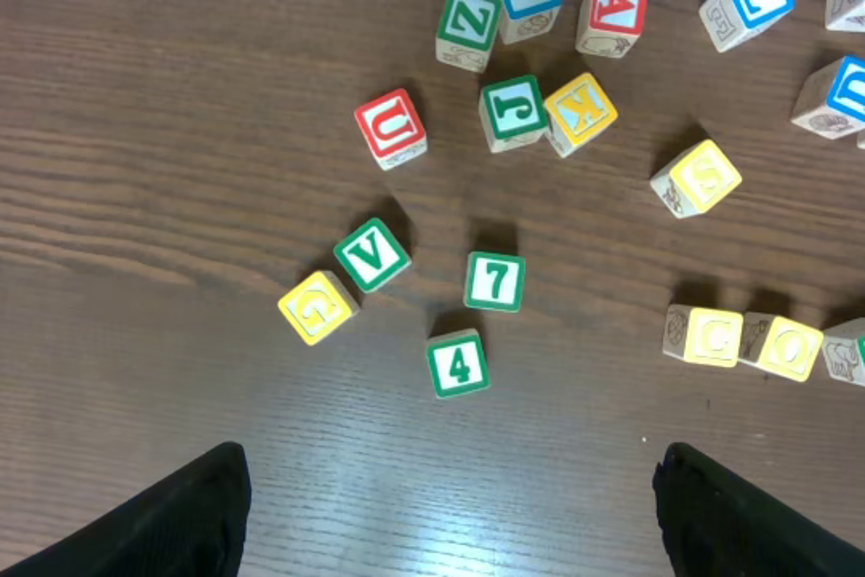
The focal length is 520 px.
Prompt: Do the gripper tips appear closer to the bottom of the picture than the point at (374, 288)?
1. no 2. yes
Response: 2.

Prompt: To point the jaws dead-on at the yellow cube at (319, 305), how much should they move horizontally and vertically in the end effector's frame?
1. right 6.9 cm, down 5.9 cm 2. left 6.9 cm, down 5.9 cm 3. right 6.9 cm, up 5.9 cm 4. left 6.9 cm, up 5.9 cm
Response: 2.

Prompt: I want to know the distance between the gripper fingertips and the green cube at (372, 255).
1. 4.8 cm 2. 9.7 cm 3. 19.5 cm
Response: 3.

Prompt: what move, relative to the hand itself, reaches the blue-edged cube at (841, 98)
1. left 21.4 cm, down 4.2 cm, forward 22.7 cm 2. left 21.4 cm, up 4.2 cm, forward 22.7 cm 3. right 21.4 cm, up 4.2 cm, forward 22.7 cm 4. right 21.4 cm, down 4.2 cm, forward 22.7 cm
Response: 3.

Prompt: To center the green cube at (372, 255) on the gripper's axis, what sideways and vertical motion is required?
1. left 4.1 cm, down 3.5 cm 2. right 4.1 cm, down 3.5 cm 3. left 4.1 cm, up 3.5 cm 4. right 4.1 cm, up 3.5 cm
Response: 1.

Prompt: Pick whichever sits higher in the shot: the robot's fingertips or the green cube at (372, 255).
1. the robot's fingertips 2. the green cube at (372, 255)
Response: 2.

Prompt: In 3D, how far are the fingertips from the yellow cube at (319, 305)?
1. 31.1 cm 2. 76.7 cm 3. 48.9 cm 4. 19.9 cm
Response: 4.

